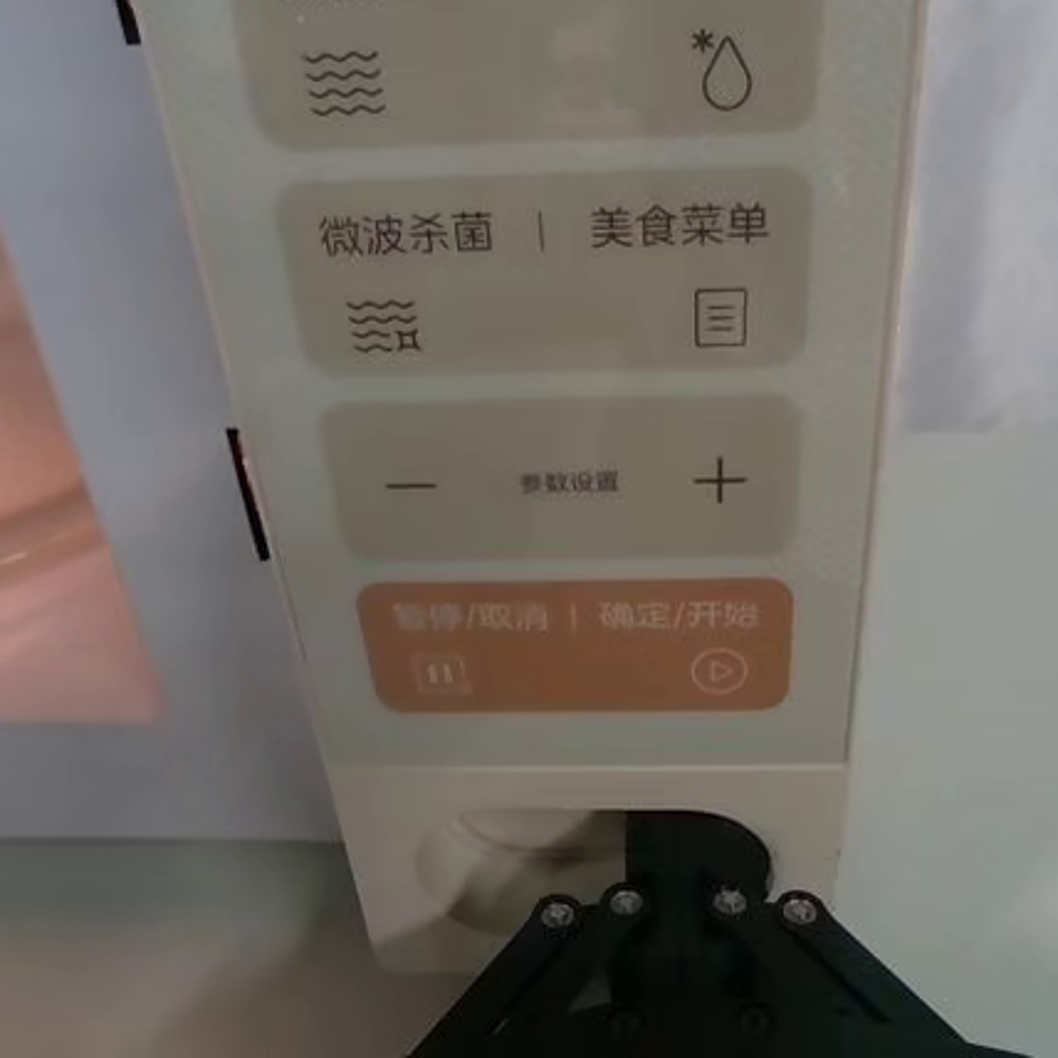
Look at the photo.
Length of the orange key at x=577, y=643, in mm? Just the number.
59
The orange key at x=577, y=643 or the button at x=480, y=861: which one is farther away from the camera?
button
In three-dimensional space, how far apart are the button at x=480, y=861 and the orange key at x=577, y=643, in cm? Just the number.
4.9
